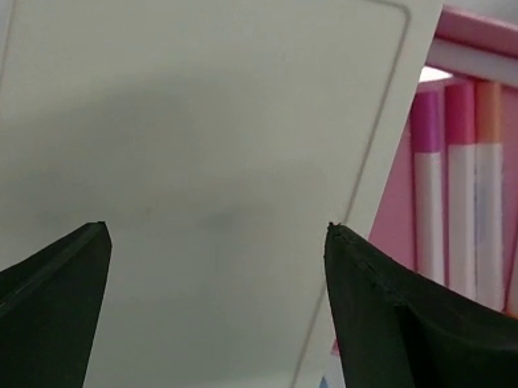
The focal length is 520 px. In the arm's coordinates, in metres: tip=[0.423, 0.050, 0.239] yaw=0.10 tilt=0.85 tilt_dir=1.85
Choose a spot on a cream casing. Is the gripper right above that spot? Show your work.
Cream casing: at (192, 145)
Going straight down, the gripper lands at: (249, 208)
Offset right in the image ≈ -0.023 m
Offset up in the image ≈ 0.025 m
Image right, in the arm's axes = (cos(yaw), sin(yaw)) = (cos(0.10), sin(0.10)) = (0.995, 0.100)
Image up, in the arm's axes = (-sin(yaw), cos(yaw)) = (-0.100, 0.995)
Move = offset right × image right + offset up × image up = -0.023 × (0.995, 0.100) + 0.025 × (-0.100, 0.995) = (-0.025, 0.023) m
Target = tip + move = (0.423, 0.050) + (-0.025, 0.023) = (0.398, 0.073) m
Length of the move = √((-0.025)² + 0.023²) = 0.034 m
Lined up (within 0.02 m)? 0.034 ≥ 0.02, so no
